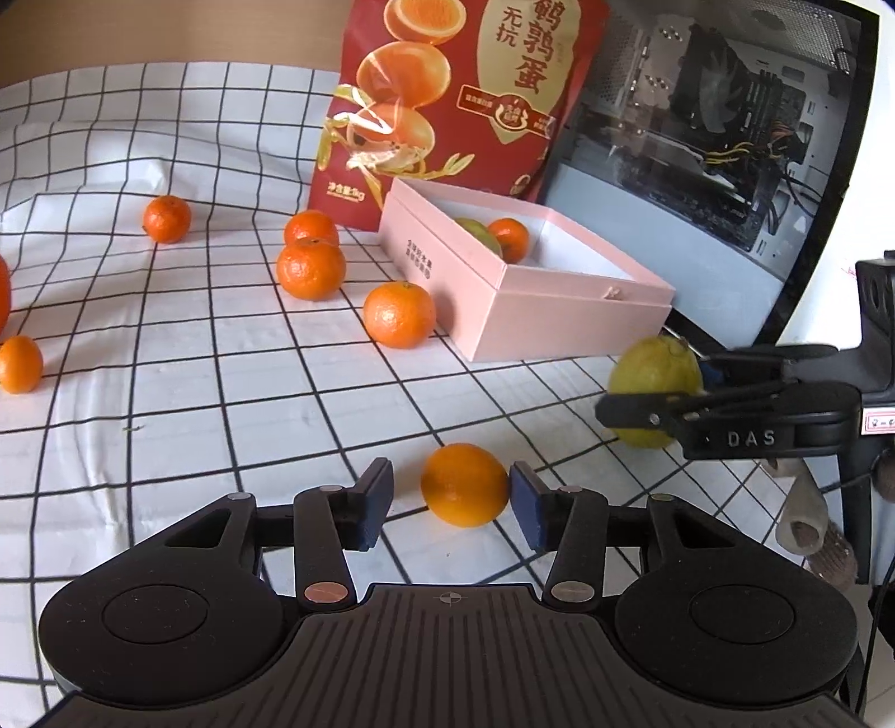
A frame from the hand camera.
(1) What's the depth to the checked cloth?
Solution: ~17.0 cm
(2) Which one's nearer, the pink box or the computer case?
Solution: the pink box
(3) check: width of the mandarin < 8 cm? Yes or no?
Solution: yes
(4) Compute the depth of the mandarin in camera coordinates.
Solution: ~23.8 cm
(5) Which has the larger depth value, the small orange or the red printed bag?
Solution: the red printed bag
